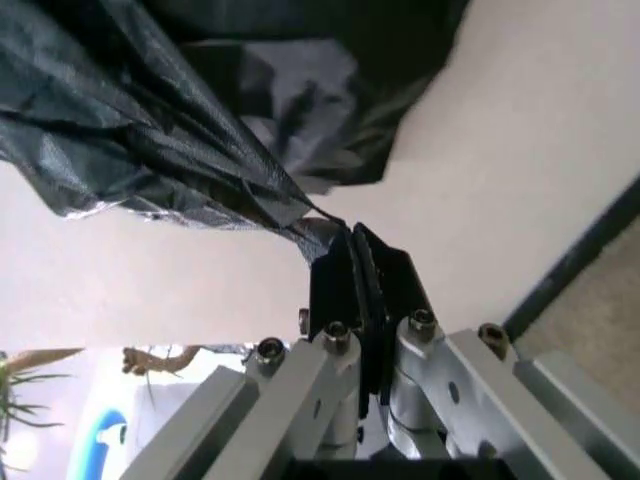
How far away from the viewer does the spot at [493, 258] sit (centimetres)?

52.7 centimetres

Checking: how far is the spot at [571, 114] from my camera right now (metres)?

0.351 metres

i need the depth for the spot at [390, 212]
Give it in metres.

0.438 metres

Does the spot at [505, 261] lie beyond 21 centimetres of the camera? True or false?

true

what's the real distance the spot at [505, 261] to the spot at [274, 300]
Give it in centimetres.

39.3 centimetres

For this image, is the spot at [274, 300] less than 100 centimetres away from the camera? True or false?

true

